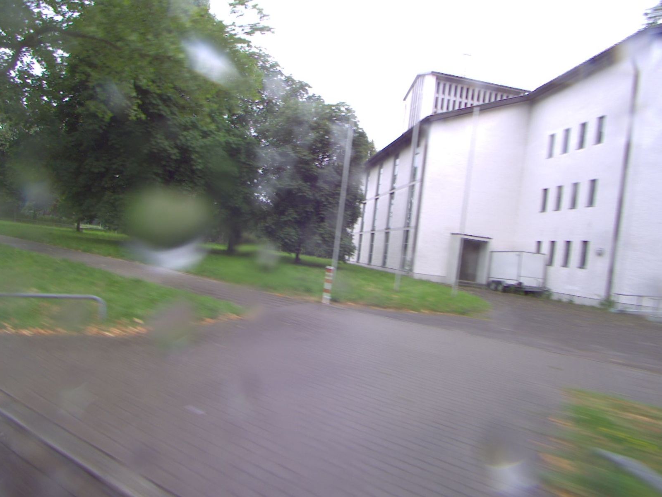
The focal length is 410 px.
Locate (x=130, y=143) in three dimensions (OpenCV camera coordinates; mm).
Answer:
(-9922, -5026, 20002)

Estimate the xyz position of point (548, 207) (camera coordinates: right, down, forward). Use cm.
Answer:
(1233, -224, 2374)

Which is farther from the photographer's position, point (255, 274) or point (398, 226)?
point (398, 226)

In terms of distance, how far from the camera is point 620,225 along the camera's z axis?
19.0 meters

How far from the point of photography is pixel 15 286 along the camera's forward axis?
7.41 m

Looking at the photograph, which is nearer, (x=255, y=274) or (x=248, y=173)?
(x=255, y=274)

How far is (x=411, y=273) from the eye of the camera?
2530cm

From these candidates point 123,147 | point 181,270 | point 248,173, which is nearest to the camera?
point 181,270

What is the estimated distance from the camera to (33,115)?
1949cm

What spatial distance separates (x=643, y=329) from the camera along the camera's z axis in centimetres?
1430

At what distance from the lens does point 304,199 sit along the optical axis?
22832 millimetres

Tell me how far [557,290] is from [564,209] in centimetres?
421

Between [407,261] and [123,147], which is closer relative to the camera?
[123,147]

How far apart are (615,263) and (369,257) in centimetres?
2046

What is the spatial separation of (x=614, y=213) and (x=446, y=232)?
8556 millimetres

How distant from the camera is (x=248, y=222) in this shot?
24542 millimetres

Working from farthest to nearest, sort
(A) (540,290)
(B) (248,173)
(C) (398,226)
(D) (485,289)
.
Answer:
1. (C) (398,226)
2. (B) (248,173)
3. (D) (485,289)
4. (A) (540,290)

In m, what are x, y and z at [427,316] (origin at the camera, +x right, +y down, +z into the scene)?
(2.60, 1.77, 11.10)

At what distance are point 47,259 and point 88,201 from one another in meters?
11.6

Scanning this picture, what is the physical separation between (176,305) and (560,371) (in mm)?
6693

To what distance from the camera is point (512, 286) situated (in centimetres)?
2309

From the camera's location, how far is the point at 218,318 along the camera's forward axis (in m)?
7.12

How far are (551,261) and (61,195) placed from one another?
2859 centimetres
